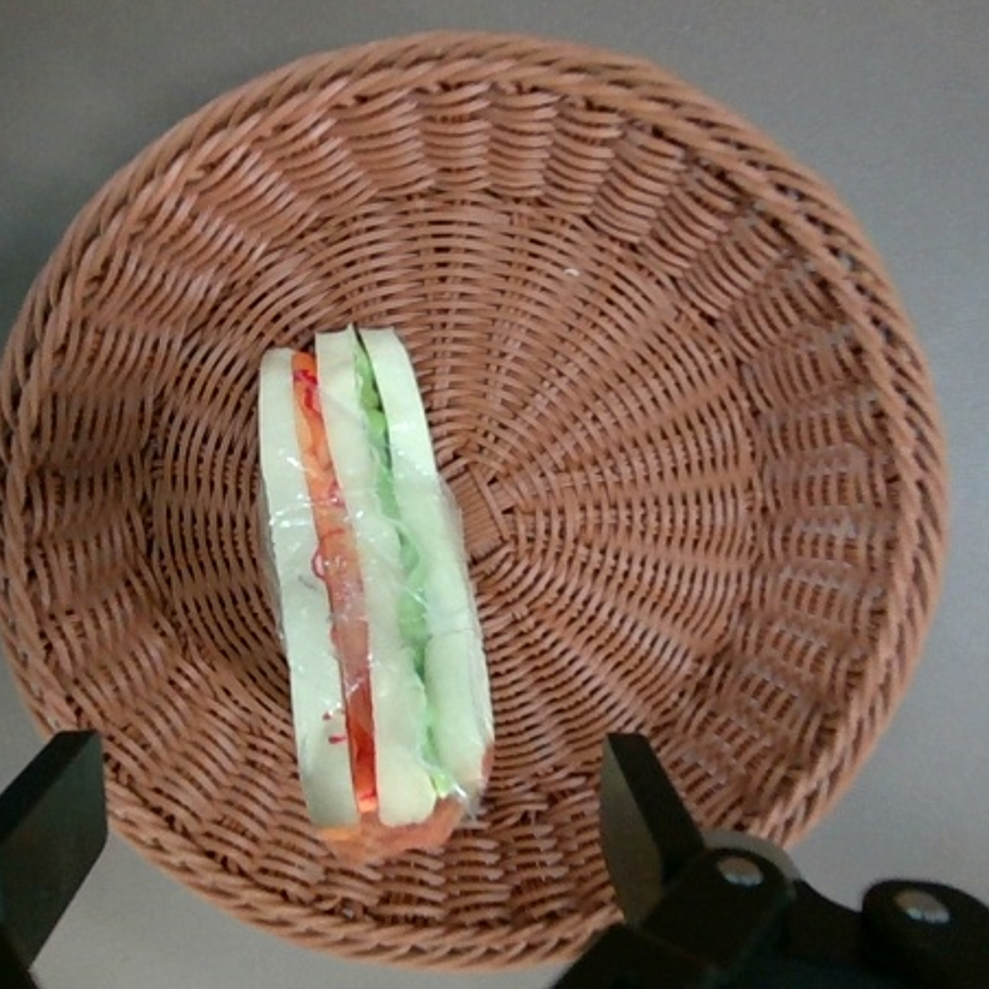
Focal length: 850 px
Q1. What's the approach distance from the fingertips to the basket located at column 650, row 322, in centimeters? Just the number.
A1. 13.4

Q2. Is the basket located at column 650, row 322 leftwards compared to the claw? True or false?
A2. False

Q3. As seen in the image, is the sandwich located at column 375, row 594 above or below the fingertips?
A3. Above

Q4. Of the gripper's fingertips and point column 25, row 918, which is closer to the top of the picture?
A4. The gripper's fingertips

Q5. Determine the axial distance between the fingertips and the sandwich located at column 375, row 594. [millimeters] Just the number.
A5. 59

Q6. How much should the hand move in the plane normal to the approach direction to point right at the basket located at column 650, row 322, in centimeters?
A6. 8.9 to the right and 8.2 up

